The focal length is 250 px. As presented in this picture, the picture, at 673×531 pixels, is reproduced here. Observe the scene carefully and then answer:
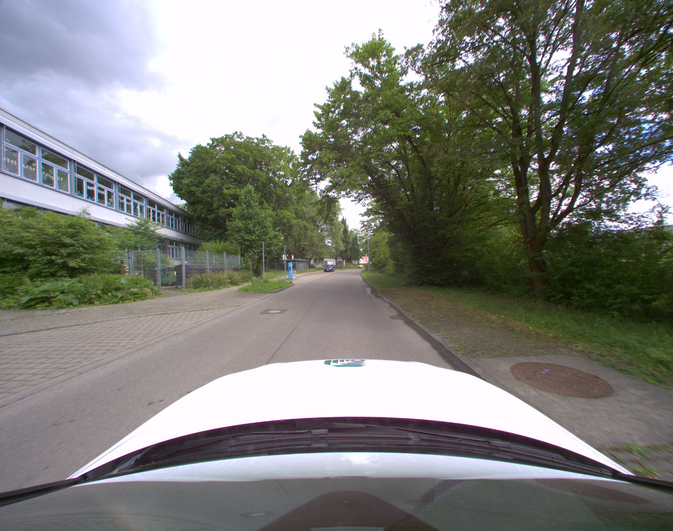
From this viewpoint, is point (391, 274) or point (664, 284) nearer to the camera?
point (664, 284)

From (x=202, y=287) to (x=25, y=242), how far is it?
250 inches

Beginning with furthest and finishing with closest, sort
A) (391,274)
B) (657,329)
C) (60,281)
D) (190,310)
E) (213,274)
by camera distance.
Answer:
(391,274), (213,274), (60,281), (190,310), (657,329)

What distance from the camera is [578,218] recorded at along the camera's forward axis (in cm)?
698

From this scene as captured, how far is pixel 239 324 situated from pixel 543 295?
30.7 feet

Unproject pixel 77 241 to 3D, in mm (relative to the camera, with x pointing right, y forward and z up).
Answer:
(-9998, 9533, 837)

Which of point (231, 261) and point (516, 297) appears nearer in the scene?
point (516, 297)

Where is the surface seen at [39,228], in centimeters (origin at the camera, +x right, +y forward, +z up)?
(-1127, 940, 129)

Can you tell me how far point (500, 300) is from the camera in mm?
8803

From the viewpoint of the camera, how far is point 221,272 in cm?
1629

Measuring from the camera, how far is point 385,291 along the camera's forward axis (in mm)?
13478

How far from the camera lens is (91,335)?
18.4 feet

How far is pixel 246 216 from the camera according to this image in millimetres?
21870

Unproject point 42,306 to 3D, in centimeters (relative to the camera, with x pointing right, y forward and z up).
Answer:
(-976, 824, -138)

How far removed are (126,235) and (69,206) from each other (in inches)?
156

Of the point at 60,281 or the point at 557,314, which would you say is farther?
the point at 60,281

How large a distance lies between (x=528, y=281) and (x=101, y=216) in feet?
95.0

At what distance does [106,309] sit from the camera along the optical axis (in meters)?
8.30

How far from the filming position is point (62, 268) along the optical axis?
988 centimetres

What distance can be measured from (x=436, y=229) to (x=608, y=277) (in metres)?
6.73

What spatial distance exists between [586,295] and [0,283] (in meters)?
18.2

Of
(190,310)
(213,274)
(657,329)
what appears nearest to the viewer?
(657,329)

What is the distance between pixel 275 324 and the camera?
659cm
